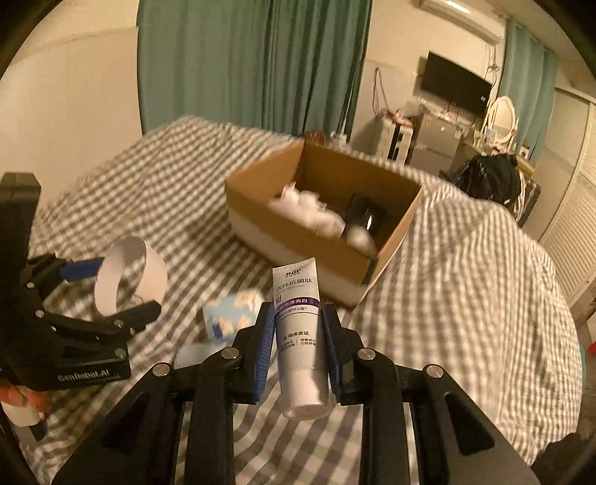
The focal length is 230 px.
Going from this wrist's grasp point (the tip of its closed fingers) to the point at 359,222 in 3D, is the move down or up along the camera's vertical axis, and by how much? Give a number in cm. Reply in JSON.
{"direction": "up", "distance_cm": 7.7}

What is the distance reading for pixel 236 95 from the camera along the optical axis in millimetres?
1433

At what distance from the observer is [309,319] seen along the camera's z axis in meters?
0.103

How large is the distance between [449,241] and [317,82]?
2.198m

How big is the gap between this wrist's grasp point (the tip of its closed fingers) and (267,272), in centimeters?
18.9

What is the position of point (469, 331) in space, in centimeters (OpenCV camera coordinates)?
(18.5, 8.7, 18.5)

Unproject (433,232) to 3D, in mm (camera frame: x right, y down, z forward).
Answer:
(238, -31, 355)

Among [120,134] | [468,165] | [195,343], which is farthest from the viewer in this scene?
[468,165]

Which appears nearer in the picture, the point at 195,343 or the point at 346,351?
the point at 346,351

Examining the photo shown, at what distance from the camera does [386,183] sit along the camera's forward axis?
0.330 meters

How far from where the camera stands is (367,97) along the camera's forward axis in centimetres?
174.4

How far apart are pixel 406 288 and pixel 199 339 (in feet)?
0.858

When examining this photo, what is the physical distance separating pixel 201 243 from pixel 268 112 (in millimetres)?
2158

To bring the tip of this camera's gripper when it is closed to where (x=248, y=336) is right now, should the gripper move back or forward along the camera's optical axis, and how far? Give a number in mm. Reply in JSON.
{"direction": "back", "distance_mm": 41}

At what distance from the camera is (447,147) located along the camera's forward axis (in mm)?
1512

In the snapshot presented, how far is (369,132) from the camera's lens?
1953 mm

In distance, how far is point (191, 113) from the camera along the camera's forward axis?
3.415ft

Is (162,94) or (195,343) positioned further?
(162,94)

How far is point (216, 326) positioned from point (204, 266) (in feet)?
0.355

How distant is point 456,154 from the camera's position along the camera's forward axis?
1.614 metres

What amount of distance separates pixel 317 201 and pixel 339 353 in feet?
1.158

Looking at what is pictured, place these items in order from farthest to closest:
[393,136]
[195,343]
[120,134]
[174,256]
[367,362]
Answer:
[393,136] > [120,134] > [174,256] > [195,343] > [367,362]

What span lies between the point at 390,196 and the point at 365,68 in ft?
6.769

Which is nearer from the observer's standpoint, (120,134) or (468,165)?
(120,134)

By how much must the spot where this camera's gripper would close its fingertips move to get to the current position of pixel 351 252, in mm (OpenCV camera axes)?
(49, -35, 81)

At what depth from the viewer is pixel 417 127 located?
1.529 m

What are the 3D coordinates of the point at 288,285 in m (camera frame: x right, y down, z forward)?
(-0.005, 0.018, 0.120)
